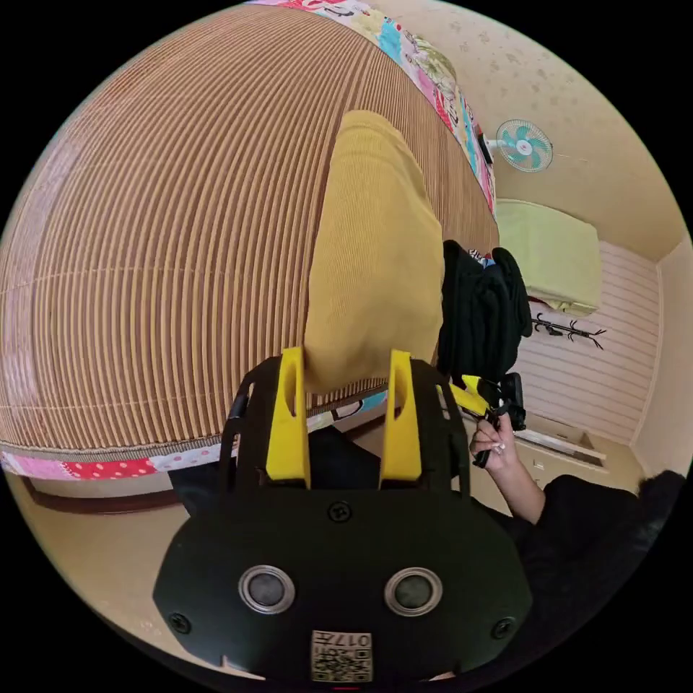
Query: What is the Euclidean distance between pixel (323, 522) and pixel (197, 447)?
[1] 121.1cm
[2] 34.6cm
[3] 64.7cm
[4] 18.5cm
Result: 4
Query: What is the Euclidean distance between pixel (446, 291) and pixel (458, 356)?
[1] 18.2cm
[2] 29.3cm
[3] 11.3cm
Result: 1
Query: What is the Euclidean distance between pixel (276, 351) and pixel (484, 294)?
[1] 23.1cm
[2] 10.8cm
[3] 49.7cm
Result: 3
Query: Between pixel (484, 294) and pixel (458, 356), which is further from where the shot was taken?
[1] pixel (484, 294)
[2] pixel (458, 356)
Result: 2
